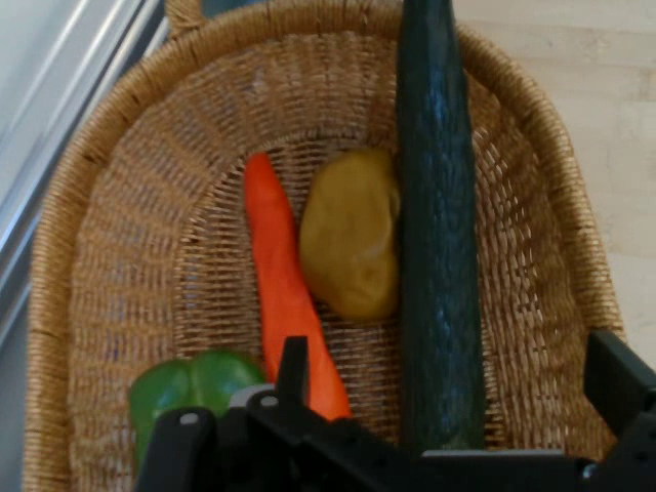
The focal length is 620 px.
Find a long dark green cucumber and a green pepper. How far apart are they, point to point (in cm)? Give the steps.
Long dark green cucumber: at (443, 388), depth: about 27.6 cm
Green pepper: at (206, 381), depth: about 26.6 cm
Gap in the image plane: about 10.3 cm
Depth gap = 27.6 - 26.6 = 1.0 cm
Distance = sqrt(gap in the image plane^2 + depth gap^2) = sqrt(10.3^2 + 1.0^2) = 10.3 cm
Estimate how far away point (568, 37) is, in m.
0.39
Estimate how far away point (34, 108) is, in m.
0.43
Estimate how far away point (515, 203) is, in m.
0.33
